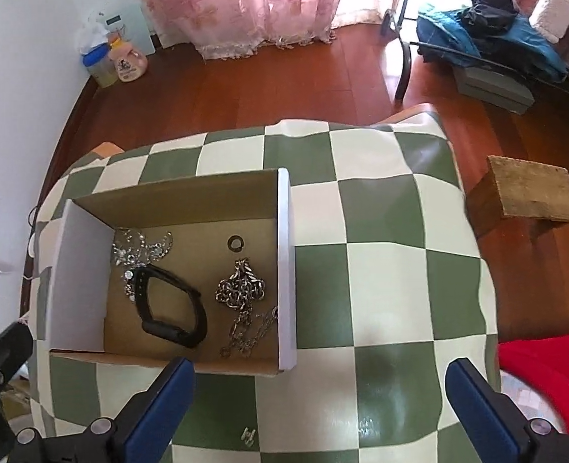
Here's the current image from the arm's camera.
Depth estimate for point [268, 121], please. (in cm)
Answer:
91.7
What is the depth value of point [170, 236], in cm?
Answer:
25.8
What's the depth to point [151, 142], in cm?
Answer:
94.7
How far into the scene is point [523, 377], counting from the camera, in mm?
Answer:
268
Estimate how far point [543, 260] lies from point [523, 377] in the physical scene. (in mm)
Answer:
620
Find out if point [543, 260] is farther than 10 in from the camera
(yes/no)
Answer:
yes
